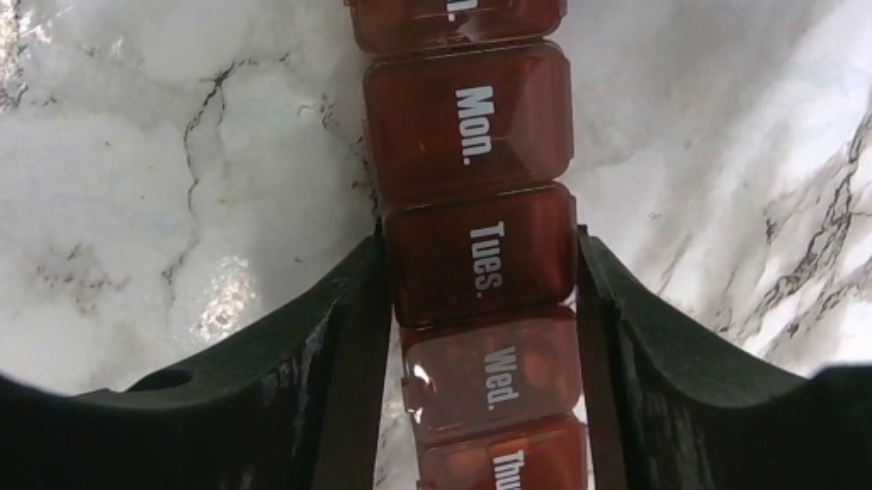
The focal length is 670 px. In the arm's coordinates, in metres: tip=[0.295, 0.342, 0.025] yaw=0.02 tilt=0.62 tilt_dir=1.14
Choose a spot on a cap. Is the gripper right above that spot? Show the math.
Cap: at (466, 119)
Spot straight below the gripper: (483, 253)
Offset right in the image ≈ -0.005 m
Offset up in the image ≈ 0.034 m
Image right, in the arm's axes = (cos(yaw), sin(yaw)) = (cos(0.02), sin(0.02)) = (1.000, 0.020)
Image up, in the arm's axes = (-sin(yaw), cos(yaw)) = (-0.020, 1.000)
Move = offset right × image right + offset up × image up = -0.005 × (1.000, 0.020) + 0.034 × (-0.020, 1.000) = (-0.006, 0.034) m
New position = tip + move = (0.295, 0.342) + (-0.006, 0.034) = (0.289, 0.376) m
Length of the move = √((-0.006)² + 0.034²) = 0.035 m
Lined up (within 0.02 m)? 0.035 ≥ 0.02, so no
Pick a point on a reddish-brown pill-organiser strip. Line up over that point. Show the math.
Reddish-brown pill-organiser strip: at (466, 259)
Spot straight below the gripper: (483, 253)
Offset right in the image ≈ -0.007 m
Offset up in the image ≈ 0.006 m
Image right, in the arm's axes = (cos(yaw), sin(yaw)) = (cos(0.02), sin(0.02)) = (1.000, 0.020)
Image up, in the arm's axes = (-sin(yaw), cos(yaw)) = (-0.020, 1.000)
Move = offset right × image right + offset up × image up = -0.007 × (1.000, 0.020) + 0.006 × (-0.020, 1.000) = (-0.007, 0.006) m
New position = tip + move = (0.295, 0.342) + (-0.007, 0.006) = (0.288, 0.348) m
Length of the move = √((-0.007)² + 0.006²) = 0.009 m
Lined up before moving (within 0.02 m)? 0.009 < 0.02, so yes
